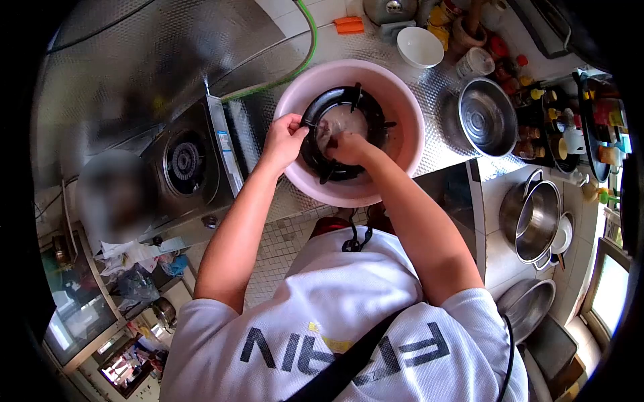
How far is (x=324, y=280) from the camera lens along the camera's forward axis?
0.28 meters

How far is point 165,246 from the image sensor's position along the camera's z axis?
2.492ft

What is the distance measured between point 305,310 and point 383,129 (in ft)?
1.39

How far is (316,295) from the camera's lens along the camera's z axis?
25.8cm

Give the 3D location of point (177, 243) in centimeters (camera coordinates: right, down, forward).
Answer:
(-64.1, 17.0, 74.5)

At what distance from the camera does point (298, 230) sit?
141.3cm

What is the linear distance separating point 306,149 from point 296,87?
144 mm

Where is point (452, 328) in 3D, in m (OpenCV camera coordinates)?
(0.138, 0.131, 0.157)

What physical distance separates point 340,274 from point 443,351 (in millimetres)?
178

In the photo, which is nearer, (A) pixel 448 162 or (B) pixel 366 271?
(B) pixel 366 271

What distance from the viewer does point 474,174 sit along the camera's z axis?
507 millimetres

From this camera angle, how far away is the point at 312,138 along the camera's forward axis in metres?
0.43

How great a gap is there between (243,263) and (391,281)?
0.23 metres

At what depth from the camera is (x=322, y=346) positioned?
175mm

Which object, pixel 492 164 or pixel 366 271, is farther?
pixel 492 164

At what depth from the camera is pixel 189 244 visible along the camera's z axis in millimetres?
737

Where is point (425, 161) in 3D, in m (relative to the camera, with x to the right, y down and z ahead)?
(0.279, -0.117, 0.503)

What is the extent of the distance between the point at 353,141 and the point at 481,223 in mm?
520

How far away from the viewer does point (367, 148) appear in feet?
1.15

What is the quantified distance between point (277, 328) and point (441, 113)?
611mm
